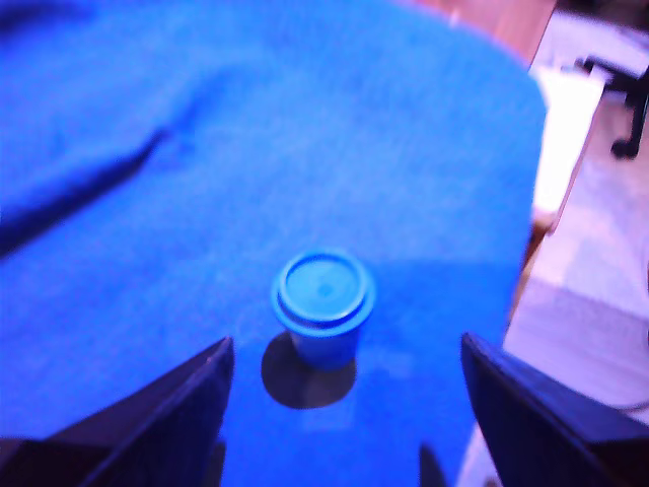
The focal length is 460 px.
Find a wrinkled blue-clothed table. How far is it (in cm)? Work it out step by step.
Pixel: (153, 203)
Endpoints: (27, 243), (525, 243)
Apparent size = 525 - 27 = 498 px
True size ~ 23.0 cm
Depth = focal length * true size / apparent size = 460 * 23.0 / 498 = 21.2 cm
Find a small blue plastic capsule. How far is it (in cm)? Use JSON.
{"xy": [323, 303], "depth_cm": 15.1}
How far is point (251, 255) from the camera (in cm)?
21.3
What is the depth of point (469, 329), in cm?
19.1
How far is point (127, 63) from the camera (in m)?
0.316
